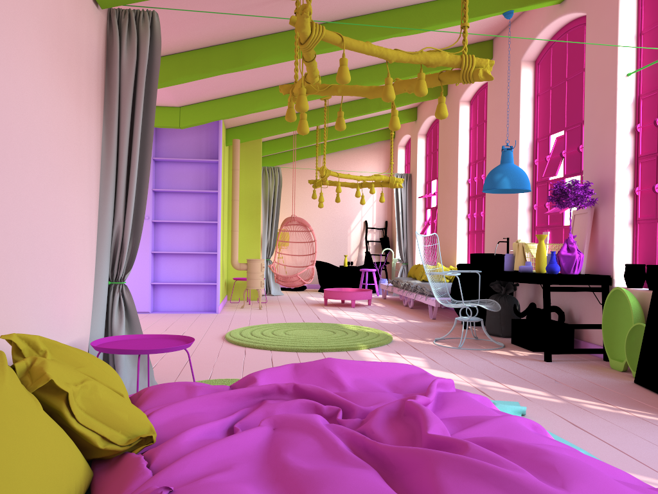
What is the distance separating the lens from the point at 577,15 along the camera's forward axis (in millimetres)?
6321

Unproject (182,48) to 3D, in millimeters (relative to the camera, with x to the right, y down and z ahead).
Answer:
(-1477, -2069, 5757)

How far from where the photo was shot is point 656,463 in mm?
2793

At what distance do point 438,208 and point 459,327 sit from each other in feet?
12.0

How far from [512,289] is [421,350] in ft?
5.57

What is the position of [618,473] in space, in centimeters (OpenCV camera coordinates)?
(103, 78, 203)

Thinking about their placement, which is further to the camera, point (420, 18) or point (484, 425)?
point (420, 18)

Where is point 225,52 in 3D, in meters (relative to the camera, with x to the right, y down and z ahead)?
(-1.07, -2.08, 5.90)

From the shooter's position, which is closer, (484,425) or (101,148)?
(484,425)

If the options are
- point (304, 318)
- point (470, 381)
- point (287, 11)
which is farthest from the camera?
point (304, 318)

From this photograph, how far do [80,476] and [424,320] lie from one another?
6.98 meters

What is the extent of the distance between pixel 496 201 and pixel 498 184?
6.80 ft

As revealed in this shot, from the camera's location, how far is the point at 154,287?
8.81 m

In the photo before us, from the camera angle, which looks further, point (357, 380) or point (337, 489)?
point (357, 380)

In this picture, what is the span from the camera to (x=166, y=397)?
2.43 metres

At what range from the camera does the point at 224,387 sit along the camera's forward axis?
254cm

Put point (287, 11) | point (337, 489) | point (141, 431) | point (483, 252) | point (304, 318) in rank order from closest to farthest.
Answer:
point (337, 489) < point (141, 431) < point (287, 11) < point (304, 318) < point (483, 252)

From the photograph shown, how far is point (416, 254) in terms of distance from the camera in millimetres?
12357

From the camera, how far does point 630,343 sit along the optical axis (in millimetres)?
4776

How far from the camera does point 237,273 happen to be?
1090cm

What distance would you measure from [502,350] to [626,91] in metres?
2.79

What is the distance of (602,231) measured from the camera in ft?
18.4

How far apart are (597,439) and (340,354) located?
2771 millimetres
